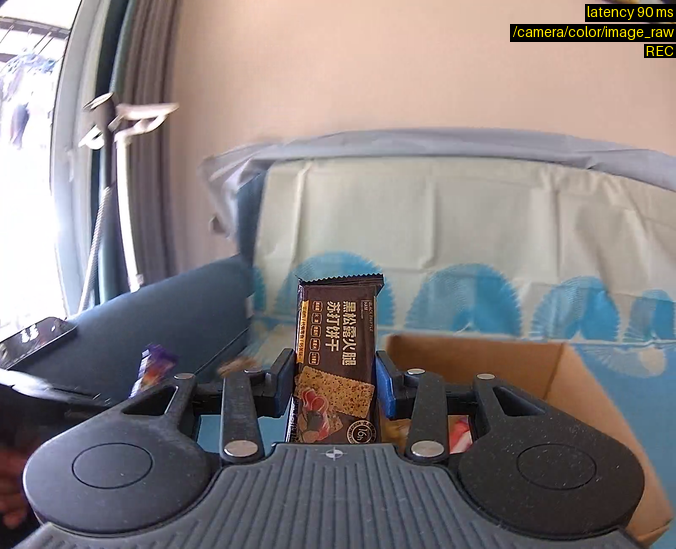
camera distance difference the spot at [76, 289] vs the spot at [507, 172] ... 25.6 centimetres
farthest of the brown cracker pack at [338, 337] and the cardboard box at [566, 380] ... the cardboard box
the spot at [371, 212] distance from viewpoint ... 70.0 centimetres
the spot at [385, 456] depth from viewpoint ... 5.5 centimetres
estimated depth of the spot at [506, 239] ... 63.8 centimetres
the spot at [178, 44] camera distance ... 85.2 centimetres
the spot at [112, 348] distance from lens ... 35.0 centimetres
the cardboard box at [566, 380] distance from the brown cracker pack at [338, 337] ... 40.5 centimetres
